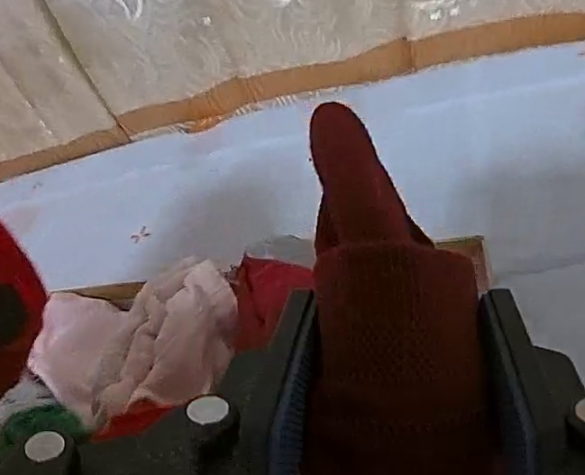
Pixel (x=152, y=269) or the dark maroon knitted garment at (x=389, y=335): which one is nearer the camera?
dark maroon knitted garment at (x=389, y=335)
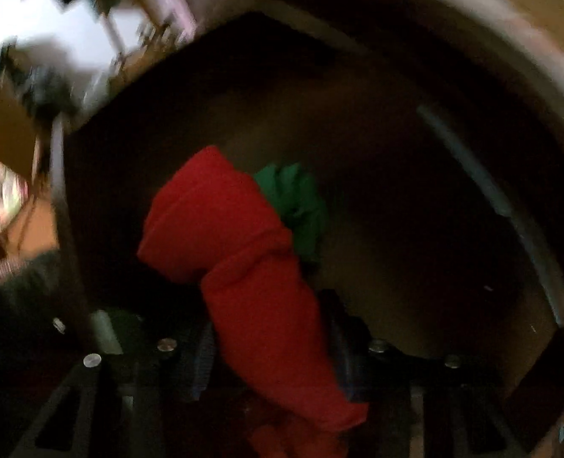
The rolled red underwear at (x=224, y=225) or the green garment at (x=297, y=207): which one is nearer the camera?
rolled red underwear
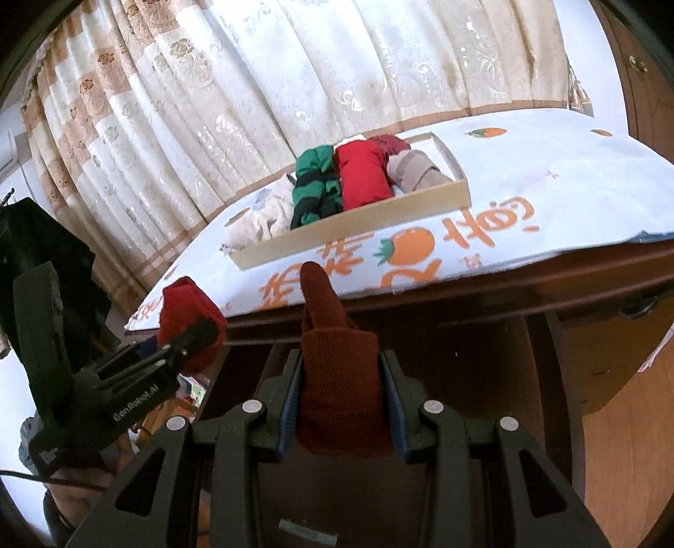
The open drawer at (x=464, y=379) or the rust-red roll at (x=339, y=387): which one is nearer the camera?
rust-red roll
